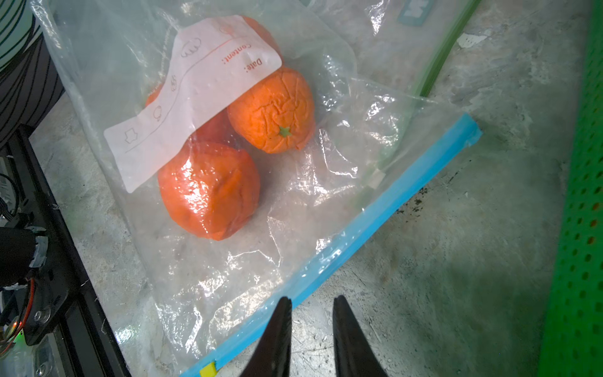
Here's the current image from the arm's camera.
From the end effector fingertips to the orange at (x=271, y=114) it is 11.5 cm.
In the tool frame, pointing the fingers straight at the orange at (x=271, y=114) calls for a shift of 2.7 cm left and 6.3 cm up.
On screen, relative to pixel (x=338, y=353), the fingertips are higher.
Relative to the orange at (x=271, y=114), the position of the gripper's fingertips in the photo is lower.
